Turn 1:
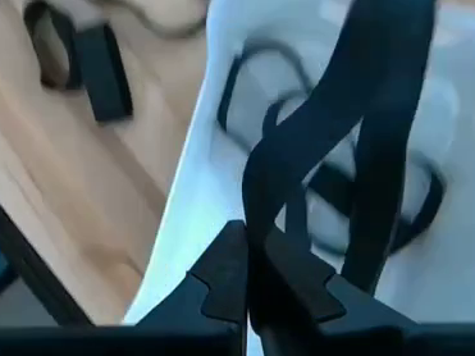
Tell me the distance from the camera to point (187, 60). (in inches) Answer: 9.5 in.
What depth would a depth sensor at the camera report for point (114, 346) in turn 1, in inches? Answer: 1.4 in.
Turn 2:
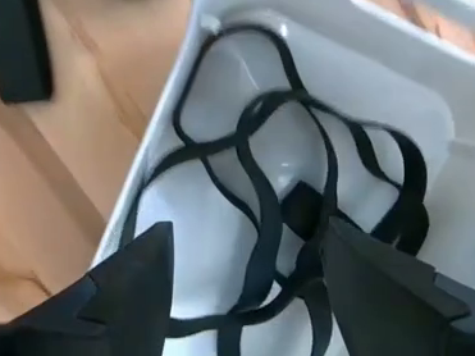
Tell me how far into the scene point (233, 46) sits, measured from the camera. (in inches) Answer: 7.1 in.
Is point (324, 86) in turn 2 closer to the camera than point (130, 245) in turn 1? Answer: Yes.
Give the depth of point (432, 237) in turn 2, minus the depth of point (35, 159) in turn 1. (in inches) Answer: -2.6 in.
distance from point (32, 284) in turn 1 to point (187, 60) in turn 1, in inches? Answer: 7.1 in.
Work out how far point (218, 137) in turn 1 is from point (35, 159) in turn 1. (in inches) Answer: 4.8 in.
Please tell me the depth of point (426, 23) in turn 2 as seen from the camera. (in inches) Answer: 7.3 in.
